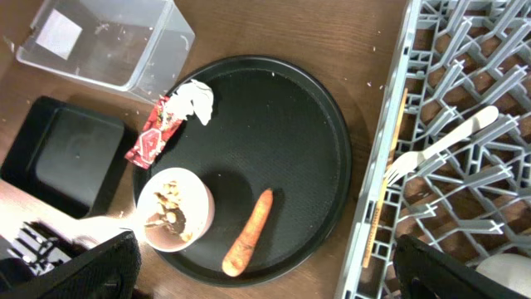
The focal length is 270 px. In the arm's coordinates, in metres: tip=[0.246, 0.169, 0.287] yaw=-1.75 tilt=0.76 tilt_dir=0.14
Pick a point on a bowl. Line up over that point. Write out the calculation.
Bowl: at (196, 206)
Spot straight below the gripper: (325, 233)
Gap right in the image: about -0.185 m
Gap up in the image: about 0.037 m
Image right, in the arm's axes = (cos(yaw), sin(yaw)) = (cos(-1.75), sin(-1.75)) = (-0.178, -0.984)
Image up, in the arm's axes = (-sin(yaw), cos(yaw)) = (0.984, -0.178)
Move = gap right * image right + gap up * image up = -0.185 * (-0.178, -0.984) + 0.037 * (0.984, -0.178) = (0.069, 0.175) m
Goal = tip + move = (0.246, 0.169) + (0.069, 0.175) = (0.315, 0.344) m
Distance to move = sqrt(0.069^2 + 0.175^2) = 0.188 m
Lined up already (within 0.02 m)? 0.188 >= 0.02, so no
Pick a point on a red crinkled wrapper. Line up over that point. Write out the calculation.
Red crinkled wrapper: at (150, 144)
Spot straight below the gripper: (325, 233)
Gap right in the image: about -0.285 m
Gap up in the image: about 0.142 m
Image right, in the arm's axes = (cos(yaw), sin(yaw)) = (cos(-1.75), sin(-1.75)) = (-0.178, -0.984)
Image up, in the arm's axes = (-sin(yaw), cos(yaw)) = (0.984, -0.178)
Move = gap right * image right + gap up * image up = -0.285 * (-0.178, -0.984) + 0.142 * (0.984, -0.178) = (0.190, 0.255) m
Goal = tip + move = (0.246, 0.169) + (0.190, 0.255) = (0.436, 0.424) m
Distance to move = sqrt(0.190^2 + 0.255^2) = 0.318 m
Lined up already (within 0.02 m)? 0.318 >= 0.02, so no
